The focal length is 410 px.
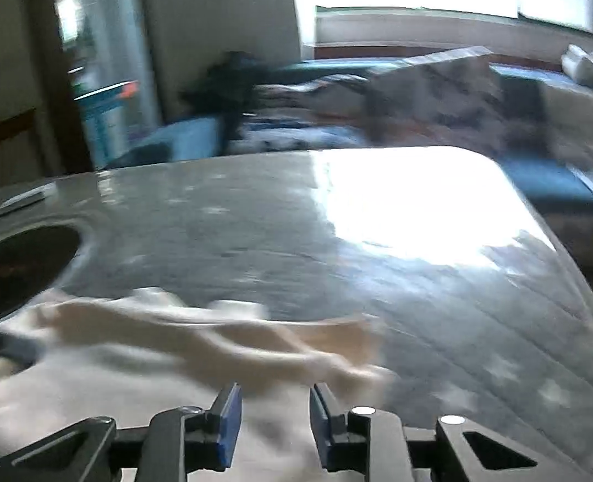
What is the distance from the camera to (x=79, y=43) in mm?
3104

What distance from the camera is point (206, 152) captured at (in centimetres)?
162.0

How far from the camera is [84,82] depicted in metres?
3.226

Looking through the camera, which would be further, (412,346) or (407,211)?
(407,211)

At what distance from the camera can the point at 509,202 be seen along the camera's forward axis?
42.4cm

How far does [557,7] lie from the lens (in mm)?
2049

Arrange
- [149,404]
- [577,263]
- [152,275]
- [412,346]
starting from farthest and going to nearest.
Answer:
1. [577,263]
2. [152,275]
3. [412,346]
4. [149,404]

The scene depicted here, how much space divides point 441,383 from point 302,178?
1.161ft

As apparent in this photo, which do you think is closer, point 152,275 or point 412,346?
point 412,346

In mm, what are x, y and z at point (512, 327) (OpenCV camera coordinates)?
(151, 55, 250)

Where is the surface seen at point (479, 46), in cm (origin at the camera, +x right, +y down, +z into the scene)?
(116.9, -127.7, 222.6)

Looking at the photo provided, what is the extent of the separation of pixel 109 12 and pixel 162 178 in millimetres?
4102

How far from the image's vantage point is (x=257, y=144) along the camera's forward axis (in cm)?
164.5

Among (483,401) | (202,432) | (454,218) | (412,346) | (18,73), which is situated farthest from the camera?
(18,73)

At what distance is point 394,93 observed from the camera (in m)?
1.707

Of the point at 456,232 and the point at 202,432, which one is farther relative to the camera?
the point at 456,232

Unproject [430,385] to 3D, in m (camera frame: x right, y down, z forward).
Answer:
(0.079, 0.081, 0.216)

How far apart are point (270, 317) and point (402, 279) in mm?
108

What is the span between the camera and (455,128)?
5.497 feet

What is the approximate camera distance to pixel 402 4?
2304mm

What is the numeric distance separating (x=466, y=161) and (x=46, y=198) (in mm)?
677

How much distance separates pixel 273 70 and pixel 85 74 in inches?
95.68

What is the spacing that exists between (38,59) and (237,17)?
1.250 meters
